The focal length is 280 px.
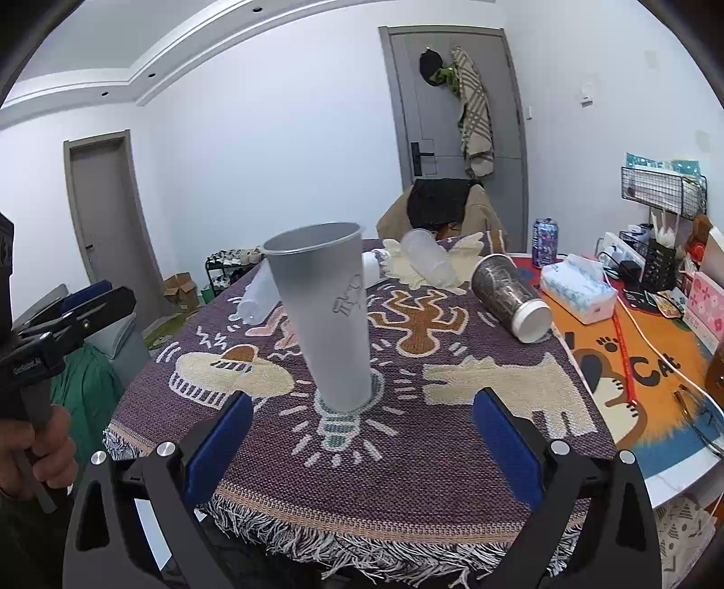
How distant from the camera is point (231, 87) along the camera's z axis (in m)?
1.467

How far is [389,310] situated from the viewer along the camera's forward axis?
0.472 metres

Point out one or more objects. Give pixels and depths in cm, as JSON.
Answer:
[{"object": "steel tumbler", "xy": [512, 295], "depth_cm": 34.0}, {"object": "patterned cloth", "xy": [407, 462], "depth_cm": 22.2}, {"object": "tissue pack", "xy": [579, 290], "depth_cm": 35.2}, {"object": "drink can", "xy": [545, 243], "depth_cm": 51.7}, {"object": "grey frosted cup", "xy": [324, 317], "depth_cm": 22.0}]

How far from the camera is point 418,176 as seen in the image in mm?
1691

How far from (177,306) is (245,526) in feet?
9.748

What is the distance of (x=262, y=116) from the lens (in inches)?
62.89

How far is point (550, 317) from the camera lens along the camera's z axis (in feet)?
1.034

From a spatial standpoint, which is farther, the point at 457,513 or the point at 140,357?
the point at 140,357

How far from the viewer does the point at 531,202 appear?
1531 mm

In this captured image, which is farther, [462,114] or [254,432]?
[462,114]

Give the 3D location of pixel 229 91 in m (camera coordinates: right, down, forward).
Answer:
(-1.037, -1.714, 1.486)

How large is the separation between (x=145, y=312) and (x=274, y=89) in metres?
2.404

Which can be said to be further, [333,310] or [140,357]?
[140,357]

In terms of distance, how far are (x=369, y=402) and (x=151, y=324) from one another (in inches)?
118.17

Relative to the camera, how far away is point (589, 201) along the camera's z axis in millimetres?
846

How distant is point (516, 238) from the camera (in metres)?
1.760

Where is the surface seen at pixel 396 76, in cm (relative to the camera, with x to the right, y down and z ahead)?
(22.6, -154.2, 134.9)

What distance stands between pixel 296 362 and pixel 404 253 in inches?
14.33
